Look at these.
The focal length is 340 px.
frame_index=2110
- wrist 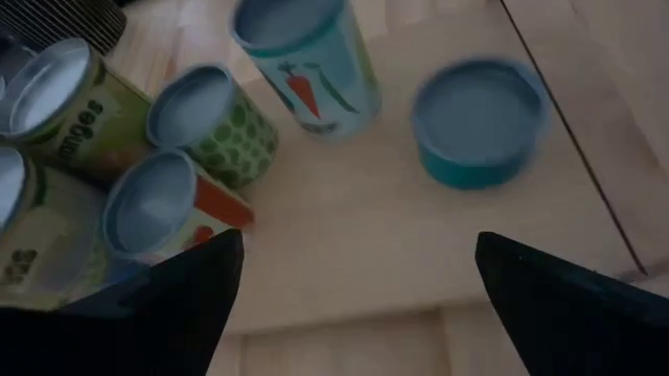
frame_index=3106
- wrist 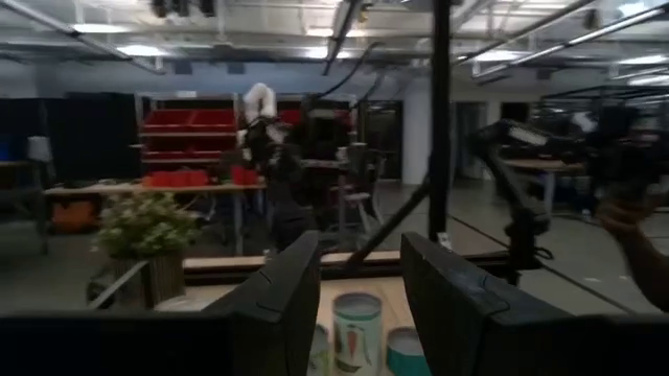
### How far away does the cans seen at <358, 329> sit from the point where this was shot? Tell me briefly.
About 41.5 centimeters.

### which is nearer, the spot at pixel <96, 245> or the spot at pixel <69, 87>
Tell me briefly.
The spot at pixel <96, 245>.

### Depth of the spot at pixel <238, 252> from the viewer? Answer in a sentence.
The spot at pixel <238, 252> sits about 321.6 centimeters away.

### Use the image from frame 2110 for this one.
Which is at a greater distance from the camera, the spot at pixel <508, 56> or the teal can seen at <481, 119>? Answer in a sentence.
The spot at pixel <508, 56>, it's more distant.

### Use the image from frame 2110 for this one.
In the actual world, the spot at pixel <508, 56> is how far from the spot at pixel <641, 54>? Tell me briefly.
Just about 10.5 centimeters.

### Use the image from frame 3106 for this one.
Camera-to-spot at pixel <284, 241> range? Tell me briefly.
Looks like 77.6 centimeters.

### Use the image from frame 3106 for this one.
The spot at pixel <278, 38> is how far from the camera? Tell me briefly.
Depth: 458.3 centimeters.

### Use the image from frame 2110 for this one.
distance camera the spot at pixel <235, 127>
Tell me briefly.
Roughly 20.7 centimeters from the viewpoint.

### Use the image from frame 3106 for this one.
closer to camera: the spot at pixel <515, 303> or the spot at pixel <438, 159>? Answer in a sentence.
The nearer one is the spot at pixel <515, 303>.

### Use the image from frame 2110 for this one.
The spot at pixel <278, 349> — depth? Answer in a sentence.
It's about 22.8 centimeters away.

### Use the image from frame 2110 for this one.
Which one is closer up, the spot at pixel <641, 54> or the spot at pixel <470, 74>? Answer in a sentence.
The spot at pixel <470, 74> is the nearer one.

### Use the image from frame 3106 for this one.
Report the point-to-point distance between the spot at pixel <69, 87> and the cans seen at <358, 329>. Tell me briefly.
Somewhere around 581.8 centimeters.

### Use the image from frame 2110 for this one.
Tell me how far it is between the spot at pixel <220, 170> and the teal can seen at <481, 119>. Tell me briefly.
Straight line: 15.9 centimeters.

